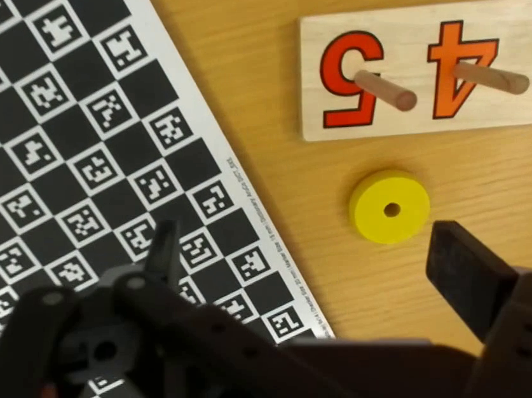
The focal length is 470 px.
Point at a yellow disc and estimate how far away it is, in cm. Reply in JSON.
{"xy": [389, 203], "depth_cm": 22.6}
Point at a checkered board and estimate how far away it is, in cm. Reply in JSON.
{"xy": [16, 138], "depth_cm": 20.8}
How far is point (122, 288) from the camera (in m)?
0.112
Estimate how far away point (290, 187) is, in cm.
22.8
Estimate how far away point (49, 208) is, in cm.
21.9
